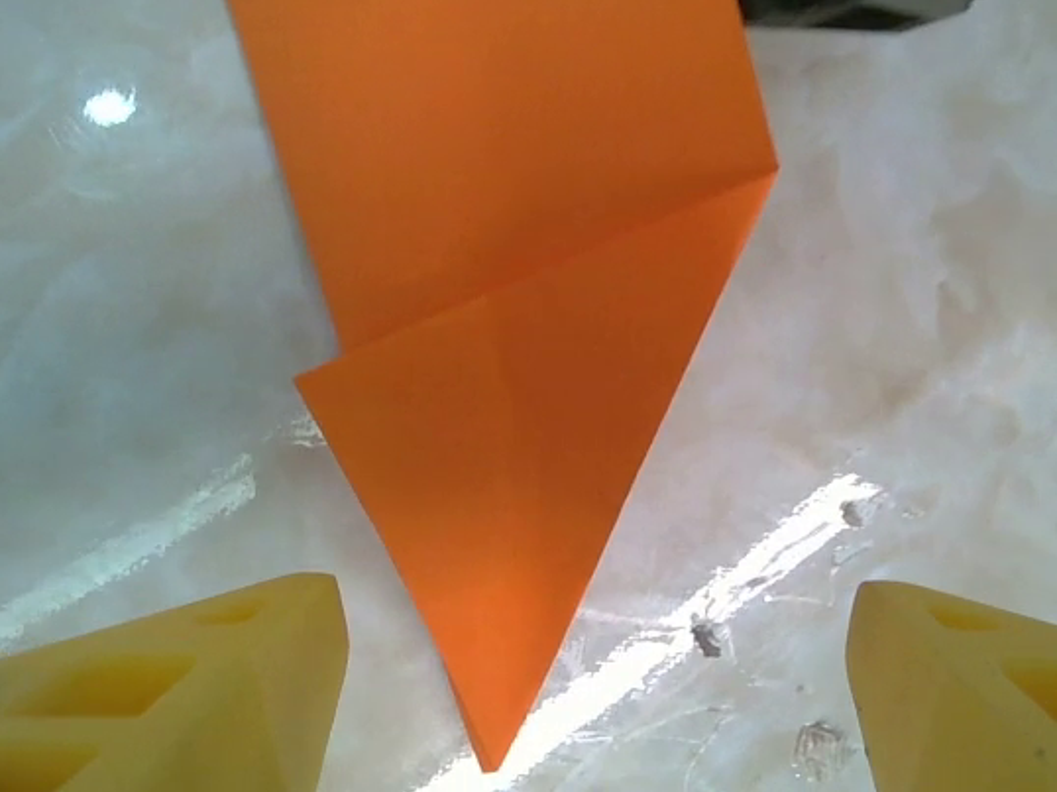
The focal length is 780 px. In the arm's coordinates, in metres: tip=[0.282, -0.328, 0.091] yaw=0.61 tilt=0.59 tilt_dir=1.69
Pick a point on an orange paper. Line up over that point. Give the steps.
Orange paper: pixel (423, 71)
Spot straight below the gripper: (519, 538)
Error right in the picture ≈ -0.019 m
Error up in the picture ≈ 0.085 m
Picture right, in the arm's axes = (cos(yaw), sin(yaw)) = (cos(0.61), sin(0.61)) = (0.820, 0.573)
Picture up, in the arm's axes = (-sin(yaw), cos(yaw)) = (-0.573, 0.820)
Move = error right * picture right + error up * picture up = -0.019 * (0.820, 0.573) + 0.085 * (-0.573, 0.820) = (-0.064, 0.059) m
Target = tip + move = (0.282, -0.328) + (-0.064, 0.059) = (0.218, -0.269) m
Length of the move = sqrt((-0.064)^2 + 0.059^2) = 0.087 m
Lined up to begin with (within 0.02 m)? 0.087 >= 0.02, so no
